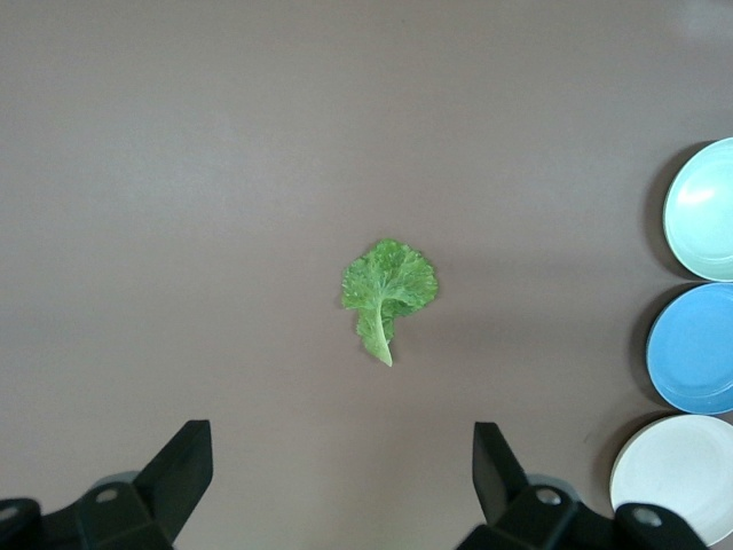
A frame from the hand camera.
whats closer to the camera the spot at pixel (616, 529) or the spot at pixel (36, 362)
The spot at pixel (616, 529)
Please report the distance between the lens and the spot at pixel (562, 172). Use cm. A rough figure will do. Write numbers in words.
Sixty-one centimetres
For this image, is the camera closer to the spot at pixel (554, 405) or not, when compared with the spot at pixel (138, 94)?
Nope
